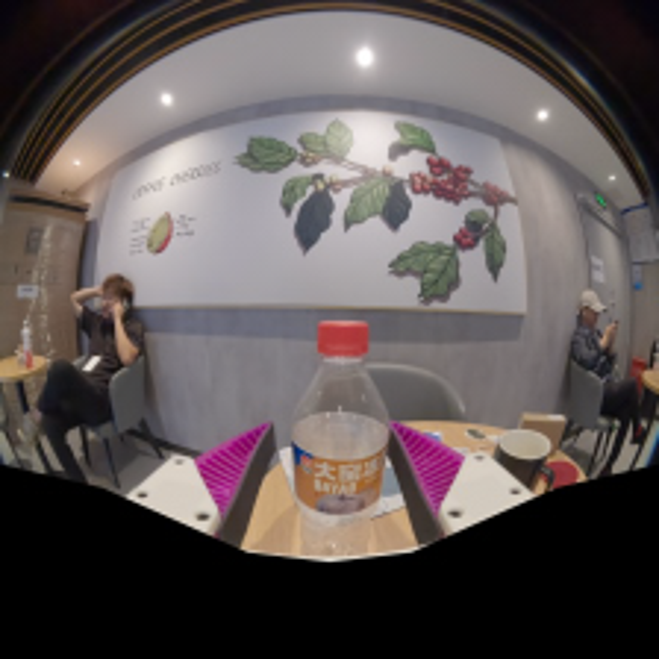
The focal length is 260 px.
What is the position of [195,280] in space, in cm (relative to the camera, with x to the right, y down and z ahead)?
(-73.1, -25.8, 125.5)

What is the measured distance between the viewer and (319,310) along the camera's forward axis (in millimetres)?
1285

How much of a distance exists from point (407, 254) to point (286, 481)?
3.700 ft

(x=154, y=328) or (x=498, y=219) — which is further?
(x=154, y=328)

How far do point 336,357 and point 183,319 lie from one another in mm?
1454

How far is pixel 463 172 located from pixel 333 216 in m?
0.824

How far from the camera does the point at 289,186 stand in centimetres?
118.5

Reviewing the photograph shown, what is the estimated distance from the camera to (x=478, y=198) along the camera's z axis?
113.1cm

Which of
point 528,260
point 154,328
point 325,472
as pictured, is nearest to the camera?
point 325,472

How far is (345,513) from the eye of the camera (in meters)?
0.134

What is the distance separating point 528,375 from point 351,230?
1383 mm

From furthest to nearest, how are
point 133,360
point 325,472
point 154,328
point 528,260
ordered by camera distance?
point 154,328
point 528,260
point 133,360
point 325,472

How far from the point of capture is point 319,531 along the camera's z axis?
0.144 m

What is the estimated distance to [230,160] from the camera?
3.872ft

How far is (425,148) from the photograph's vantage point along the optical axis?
1.122m

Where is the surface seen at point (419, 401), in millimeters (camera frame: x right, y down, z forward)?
(404, 331, 1082)

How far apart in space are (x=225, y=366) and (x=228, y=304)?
349 millimetres

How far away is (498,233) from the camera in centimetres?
114.2

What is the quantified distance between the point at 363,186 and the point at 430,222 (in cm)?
38.9

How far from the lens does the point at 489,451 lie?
1.237 ft

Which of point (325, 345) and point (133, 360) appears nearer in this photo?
point (325, 345)

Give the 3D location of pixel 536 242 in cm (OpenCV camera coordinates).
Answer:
(132.6, -54.7, 116.0)
